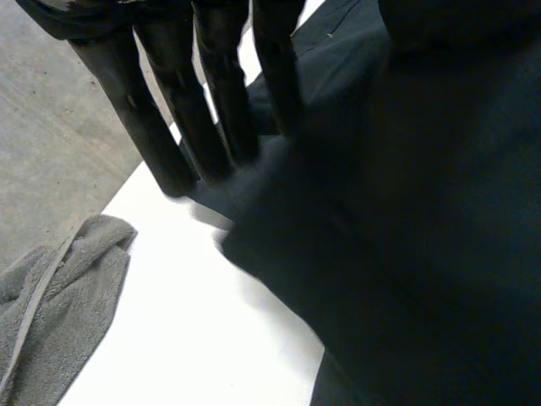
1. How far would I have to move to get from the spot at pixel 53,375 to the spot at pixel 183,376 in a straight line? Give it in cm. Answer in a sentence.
The distance from the spot at pixel 53,375 to the spot at pixel 183,376 is 16.1 cm.
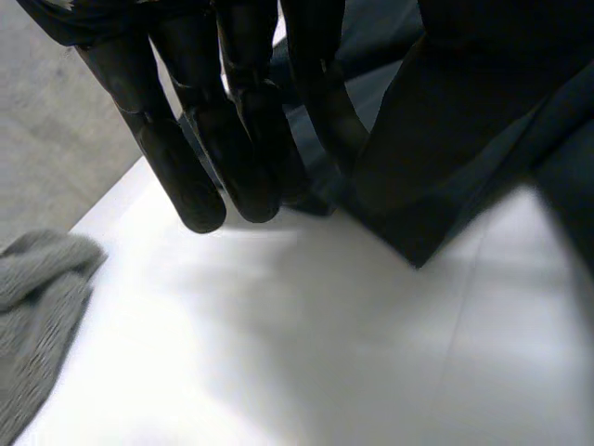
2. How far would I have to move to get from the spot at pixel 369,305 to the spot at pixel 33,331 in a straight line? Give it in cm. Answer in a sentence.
The distance from the spot at pixel 369,305 to the spot at pixel 33,331 is 21.9 cm.
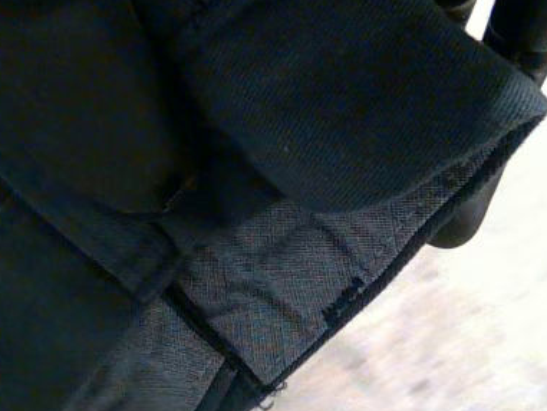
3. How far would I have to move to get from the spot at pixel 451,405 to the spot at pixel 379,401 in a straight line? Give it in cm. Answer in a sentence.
The distance from the spot at pixel 451,405 to the spot at pixel 379,401 is 6.8 cm.
